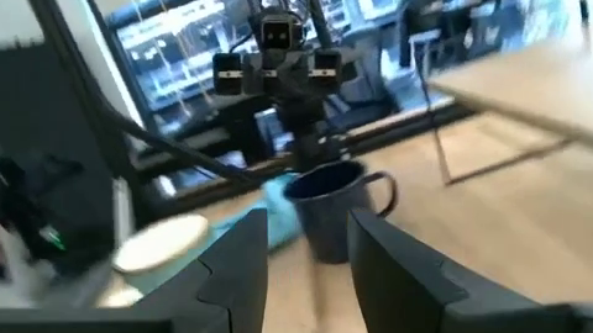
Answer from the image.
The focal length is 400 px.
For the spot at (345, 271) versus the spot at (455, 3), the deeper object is the spot at (455, 3).
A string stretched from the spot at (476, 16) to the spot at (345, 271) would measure 267 centimeters.
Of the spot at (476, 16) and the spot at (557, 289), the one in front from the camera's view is the spot at (557, 289).
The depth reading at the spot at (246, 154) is 116 centimeters.
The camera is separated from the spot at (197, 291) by 6 centimeters.
